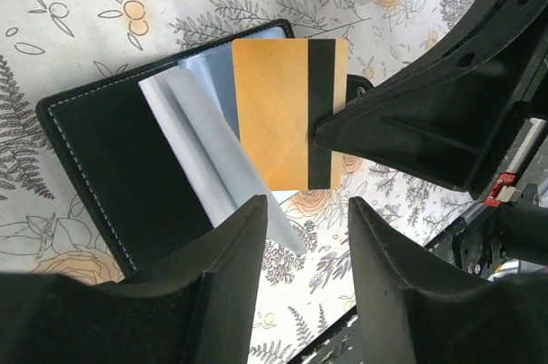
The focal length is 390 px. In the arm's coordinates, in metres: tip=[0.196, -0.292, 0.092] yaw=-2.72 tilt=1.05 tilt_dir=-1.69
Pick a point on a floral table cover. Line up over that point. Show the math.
Floral table cover: pixel (3, 6)
Going straight down, the gripper lands at: (208, 183)
Gap right in the picture ≈ -0.087 m
Gap up in the picture ≈ 0.076 m
Picture right, in the arm's axes = (cos(yaw), sin(yaw)) = (cos(-2.72), sin(-2.72)) = (-0.912, -0.409)
Picture up, in the arm's axes = (-sin(yaw), cos(yaw)) = (0.409, -0.912)
Move = gap right * picture right + gap up * picture up = -0.087 * (-0.912, -0.409) + 0.076 * (0.409, -0.912) = (0.110, -0.034) m
Target = tip + move = (0.196, -0.292) + (0.110, -0.034) = (0.306, -0.326) m
Length of the move = sqrt(0.110^2 + (-0.034)^2) = 0.115 m
Lined up to begin with (within 0.02 m)? 0.115 >= 0.02, so no
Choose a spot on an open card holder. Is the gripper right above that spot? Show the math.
Open card holder: pixel (105, 159)
Going straight down, the gripper lands at: (208, 183)
Gap right in the picture ≈ -0.060 m
Gap up in the picture ≈ 0.016 m
Picture right, in the arm's axes = (cos(yaw), sin(yaw)) = (cos(-2.72), sin(-2.72)) = (-0.912, -0.409)
Picture up, in the arm's axes = (-sin(yaw), cos(yaw)) = (0.409, -0.912)
Move = gap right * picture right + gap up * picture up = -0.060 * (-0.912, -0.409) + 0.016 * (0.409, -0.912) = (0.061, 0.010) m
Target = tip + move = (0.196, -0.292) + (0.061, 0.010) = (0.257, -0.282) m
Length of the move = sqrt(0.061^2 + 0.010^2) = 0.062 m
Lined up (within 0.02 m)? 0.062 >= 0.02, so no
